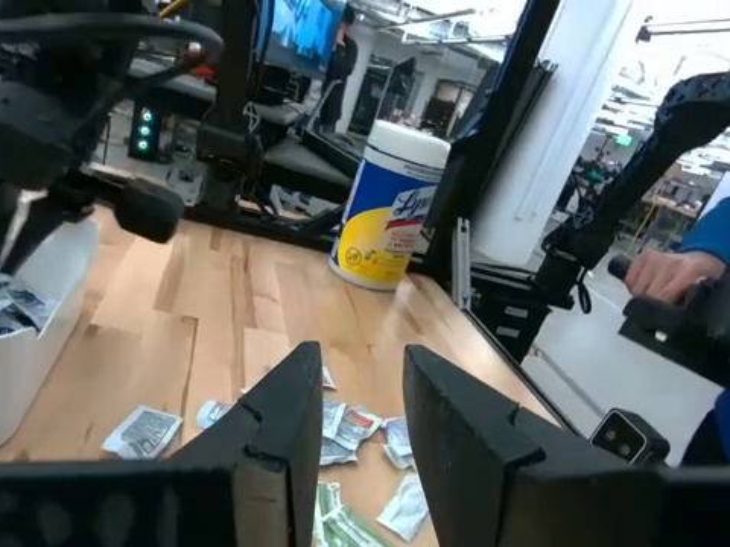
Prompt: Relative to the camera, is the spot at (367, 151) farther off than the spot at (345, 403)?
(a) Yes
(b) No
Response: a

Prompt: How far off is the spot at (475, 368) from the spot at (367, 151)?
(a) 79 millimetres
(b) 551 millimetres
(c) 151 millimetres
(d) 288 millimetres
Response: d

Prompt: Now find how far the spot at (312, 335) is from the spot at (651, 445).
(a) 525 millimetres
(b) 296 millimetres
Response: b

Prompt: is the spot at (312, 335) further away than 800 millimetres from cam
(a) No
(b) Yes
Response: a

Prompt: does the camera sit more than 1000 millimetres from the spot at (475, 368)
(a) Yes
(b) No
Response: b

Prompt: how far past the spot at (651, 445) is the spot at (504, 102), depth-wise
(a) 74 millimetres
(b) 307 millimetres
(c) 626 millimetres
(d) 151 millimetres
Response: b

